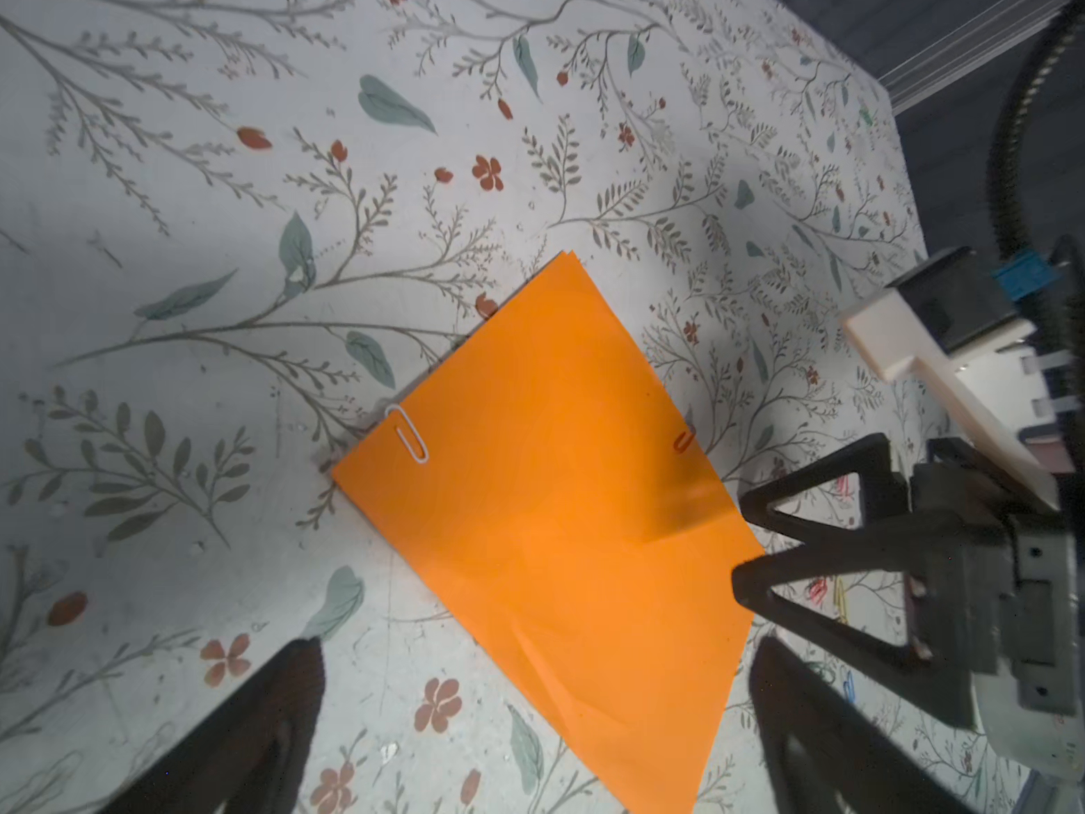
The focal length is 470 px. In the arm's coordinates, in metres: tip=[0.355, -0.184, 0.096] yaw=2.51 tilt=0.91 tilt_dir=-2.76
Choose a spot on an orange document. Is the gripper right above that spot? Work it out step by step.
Orange document: pixel (575, 533)
Going straight down, the gripper lands at: (397, 608)
Error right in the image: about 0.077 m
Error up in the image: about 0.023 m
Image right, in the arm's axes = (cos(yaw), sin(yaw)) = (cos(2.51), sin(2.51)) = (-0.807, 0.590)
Image up, in the arm's axes = (-sin(yaw), cos(yaw)) = (-0.590, -0.807)
Move = error right * image right + error up * image up = 0.077 * (-0.807, 0.590) + 0.023 * (-0.590, -0.807) = (-0.076, 0.027) m
Goal = tip + move = (0.355, -0.184) + (-0.076, 0.027) = (0.279, -0.157) m
Length of the move = sqrt((-0.076)^2 + 0.027^2) = 0.081 m
Lined up (within 0.02 m)? 0.081 >= 0.02, so no
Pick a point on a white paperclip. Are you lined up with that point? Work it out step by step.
White paperclip: pixel (422, 458)
Going straight down, the gripper lands at: (397, 608)
Error right in the image: about 0.005 m
Error up in the image: about 0.049 m
Image right, in the arm's axes = (cos(yaw), sin(yaw)) = (cos(2.51), sin(2.51)) = (-0.807, 0.590)
Image up, in the arm's axes = (-sin(yaw), cos(yaw)) = (-0.590, -0.807)
Move = error right * image right + error up * image up = 0.005 * (-0.807, 0.590) + 0.049 * (-0.590, -0.807) = (-0.033, -0.037) m
Goal = tip + move = (0.355, -0.184) + (-0.033, -0.037) = (0.322, -0.221) m
Length of the move = sqrt((-0.033)^2 + (-0.037)^2) = 0.050 m
Lined up (within 0.02 m)? 0.050 >= 0.02, so no
